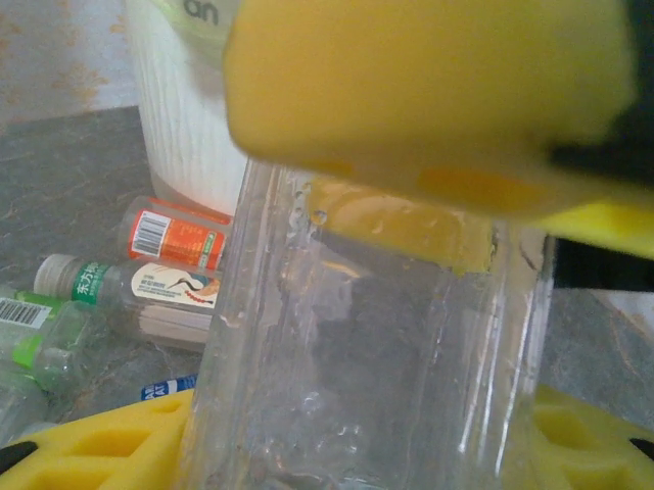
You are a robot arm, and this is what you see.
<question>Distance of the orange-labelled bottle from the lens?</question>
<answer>It's roughly 34.3 cm from the lens.</answer>
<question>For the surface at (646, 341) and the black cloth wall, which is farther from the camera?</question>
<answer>I can't see the black cloth wall here.</answer>
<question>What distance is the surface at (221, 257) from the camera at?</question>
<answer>Estimated at 35.2 cm.</answer>
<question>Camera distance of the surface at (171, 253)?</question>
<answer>34.2 cm or so.</answer>
